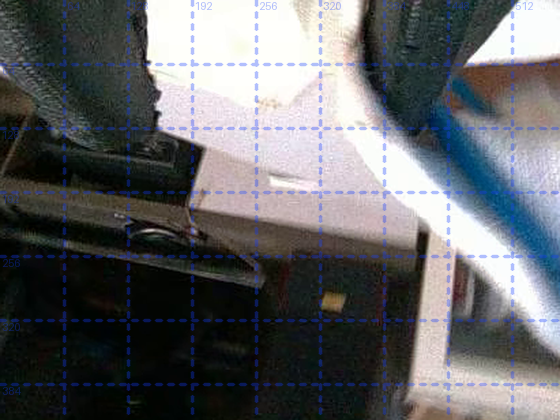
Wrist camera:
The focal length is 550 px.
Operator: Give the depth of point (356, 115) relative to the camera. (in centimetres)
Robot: 8.5
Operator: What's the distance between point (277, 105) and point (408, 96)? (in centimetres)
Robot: 40.8
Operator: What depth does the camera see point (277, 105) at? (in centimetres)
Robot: 47.8
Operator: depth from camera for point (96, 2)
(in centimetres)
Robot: 7.7
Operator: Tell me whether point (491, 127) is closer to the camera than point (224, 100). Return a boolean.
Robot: true
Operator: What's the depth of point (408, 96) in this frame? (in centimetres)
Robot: 7.7
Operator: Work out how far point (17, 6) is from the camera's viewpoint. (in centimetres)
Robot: 6.3
